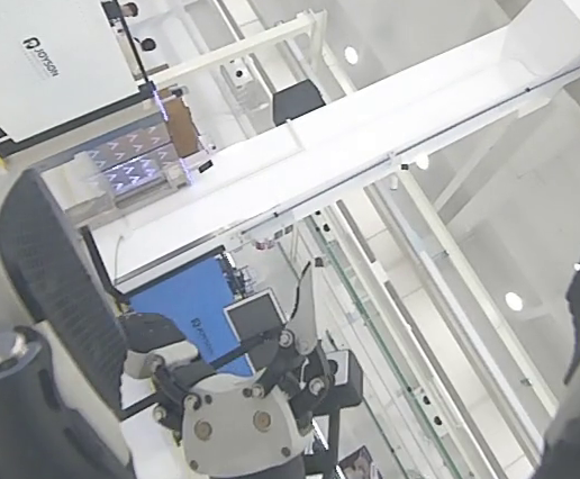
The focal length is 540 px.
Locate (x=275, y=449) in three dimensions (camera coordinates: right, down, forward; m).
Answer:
(-0.007, 0.113, 0.309)

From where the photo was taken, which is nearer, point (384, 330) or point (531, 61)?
point (531, 61)

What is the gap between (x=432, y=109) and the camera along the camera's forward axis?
13.172 feet

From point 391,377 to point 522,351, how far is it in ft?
4.725

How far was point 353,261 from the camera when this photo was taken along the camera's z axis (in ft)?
20.501

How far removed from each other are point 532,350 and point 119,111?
430.7 centimetres

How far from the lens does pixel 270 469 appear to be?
1.029 ft

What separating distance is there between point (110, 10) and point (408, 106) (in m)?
2.272

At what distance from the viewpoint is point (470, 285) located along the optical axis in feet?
17.555

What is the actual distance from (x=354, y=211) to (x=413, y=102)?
238.8cm

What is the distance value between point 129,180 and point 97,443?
443.6 centimetres

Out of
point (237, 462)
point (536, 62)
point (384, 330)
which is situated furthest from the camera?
point (384, 330)

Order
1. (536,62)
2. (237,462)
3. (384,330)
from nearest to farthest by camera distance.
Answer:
(237,462) → (536,62) → (384,330)

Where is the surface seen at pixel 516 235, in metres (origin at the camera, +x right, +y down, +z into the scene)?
(2.195, -0.031, 5.125)

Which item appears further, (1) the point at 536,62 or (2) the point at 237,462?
(1) the point at 536,62

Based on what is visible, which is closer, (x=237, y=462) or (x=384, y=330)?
(x=237, y=462)

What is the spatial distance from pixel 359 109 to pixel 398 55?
1.415 meters

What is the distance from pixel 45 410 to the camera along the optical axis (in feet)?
0.256

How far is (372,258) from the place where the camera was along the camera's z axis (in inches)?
244.28

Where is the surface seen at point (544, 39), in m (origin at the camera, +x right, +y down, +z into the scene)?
(1.907, -1.480, 3.749)

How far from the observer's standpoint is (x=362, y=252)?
6.196 metres

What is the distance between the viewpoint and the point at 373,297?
20.144 feet

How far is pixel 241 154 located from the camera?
4.153m
